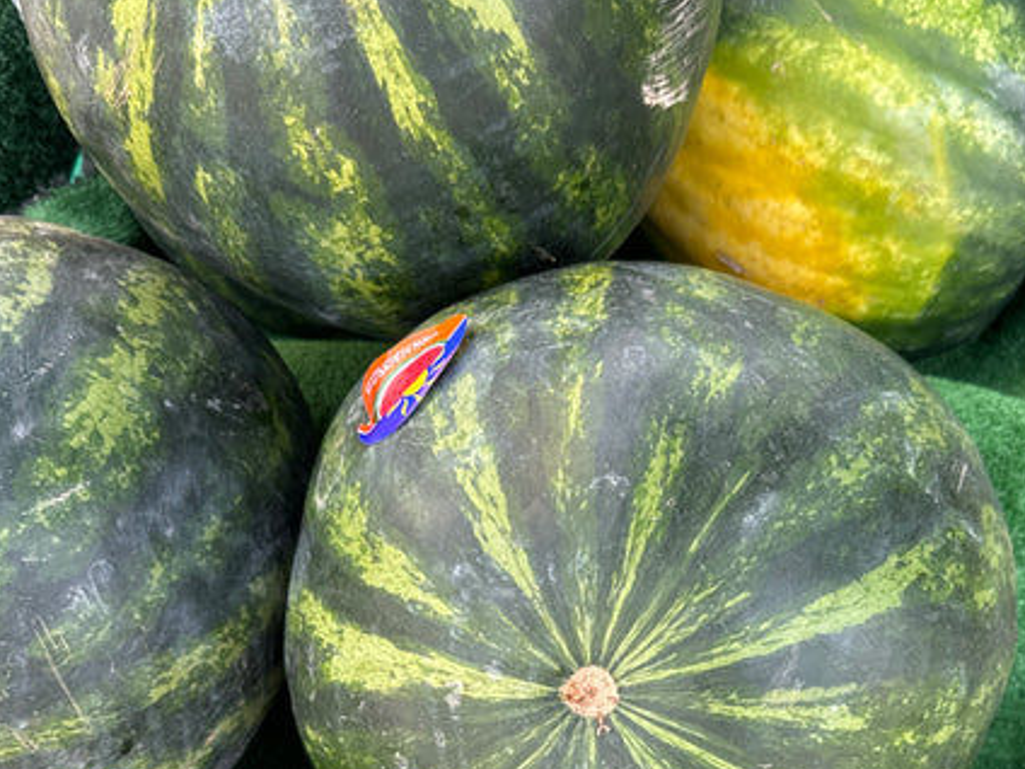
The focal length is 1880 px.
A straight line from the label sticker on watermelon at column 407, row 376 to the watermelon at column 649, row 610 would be 122 millimeters long.
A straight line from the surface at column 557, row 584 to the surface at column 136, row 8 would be 242 millimeters long.
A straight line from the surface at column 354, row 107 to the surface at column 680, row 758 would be 245 millimeters long.
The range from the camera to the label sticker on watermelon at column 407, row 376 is 644 millimeters.
